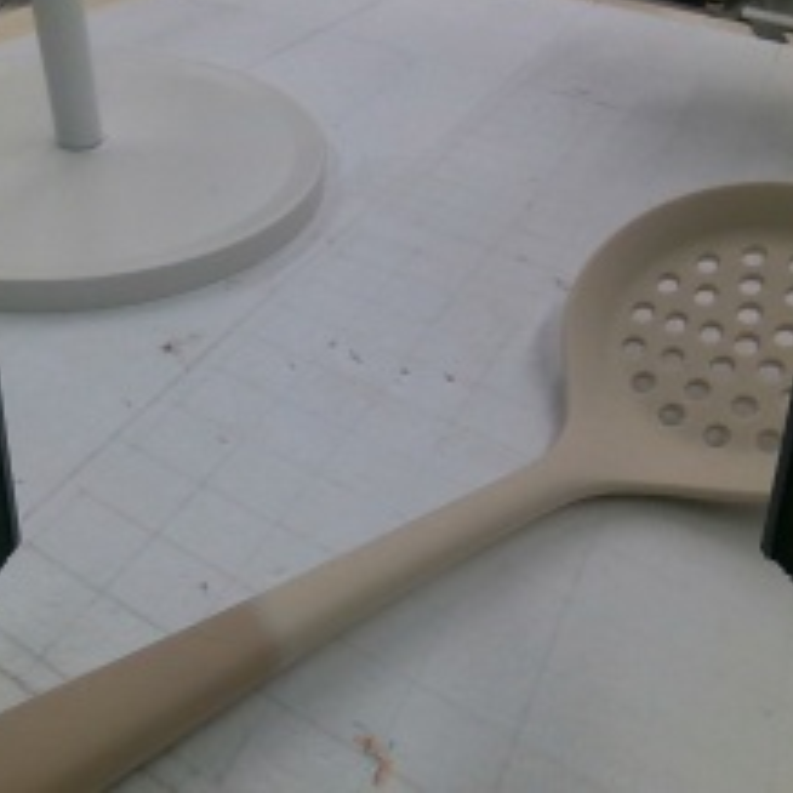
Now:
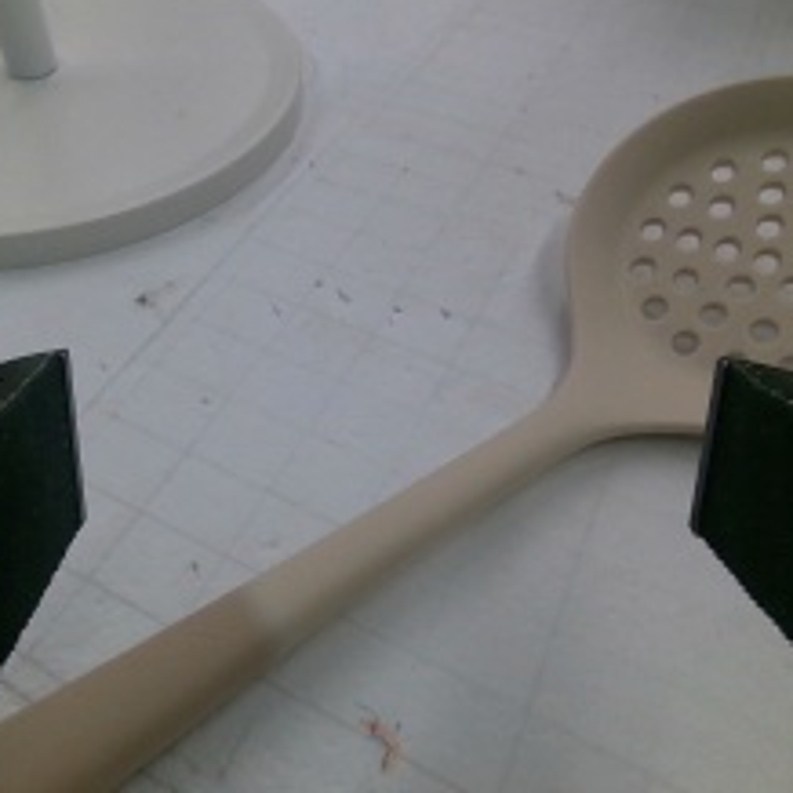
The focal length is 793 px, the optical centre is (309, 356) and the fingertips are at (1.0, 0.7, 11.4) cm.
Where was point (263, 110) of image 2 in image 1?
[288, 191]
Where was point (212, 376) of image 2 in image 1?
[230, 418]
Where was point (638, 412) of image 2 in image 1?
[626, 473]
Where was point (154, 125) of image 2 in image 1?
[188, 196]
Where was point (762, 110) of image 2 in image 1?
[743, 211]
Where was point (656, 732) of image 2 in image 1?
[638, 767]
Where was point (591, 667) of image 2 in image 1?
[577, 703]
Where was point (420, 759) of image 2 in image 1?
[410, 776]
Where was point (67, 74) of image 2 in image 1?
[111, 148]
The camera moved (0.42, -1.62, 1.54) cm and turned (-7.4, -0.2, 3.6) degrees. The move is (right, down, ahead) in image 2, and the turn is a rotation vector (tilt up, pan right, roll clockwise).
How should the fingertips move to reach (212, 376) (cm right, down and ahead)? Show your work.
Match in image 1: (230, 418)
Lens distortion: small
With the camera's turn undone = (230, 418) rotated by (7.4, 0.2, -3.6) degrees = (234, 320)
Parallax in y = 320 - 376 = -56 px
Pixels from centre = 320 - 356 = -36 px
Depth = (focal length · move down - pixels from centre · move ahead) / parallax = (793 · (-1.62) - (-36) · 1.54) / (-56) = (-1284.66 - (-55.44)) / (-56) = -1229.22 / (-56) = 22.0 cm
Right of the camera = (x - centre x) · depth / focal length = (212 - 309) · 22.0 / 793 = -2.7 cm
Down from the camera = (y - centre y) · depth / focal length = (376 - 356) · 22.0 / 793 = 0.6 cm
From the fingertips = (right, down, depth) - fingertips = (-2.7, 0.6, 22.0) - (1.0, 0.7, 11.4) = (-3.7, -0.1, 10.6) cm
Would the fingertips close on that exact spot? no
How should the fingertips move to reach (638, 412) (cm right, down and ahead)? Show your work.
Match in image 1: (626, 473)
Lens distortion: small
With the camera's turn undone = (626, 473) rotated by (7.4, 0.2, -3.6) degrees = (630, 350)
Parallax in y = 350 - 412 = -62 px
Pixels from centre = 350 - 356 = -6 px
Depth = (focal length · move down - pixels from centre · move ahead) / parallax = (793 · (-1.62) - (-6) · 1.54) / (-62) = (-1284.66 - (-9.24)) / (-62) = -1275.42 / (-62) = 20.6 cm
Right of the camera = (x - centre x) · depth / focal length = (638 - 309) · 20.6 / 793 = 8.5 cm
Down from the camera = (y - centre y) · depth / focal length = (412 - 356) · 20.6 / 793 = 1.5 cm
From the fingertips = (right, down, depth) - fingertips = (8.5, 1.5, 20.6) - (1.0, 0.7, 11.4) = (7.5, 0.8, 9.2) cm
Would the fingertips close on that exact spot? no
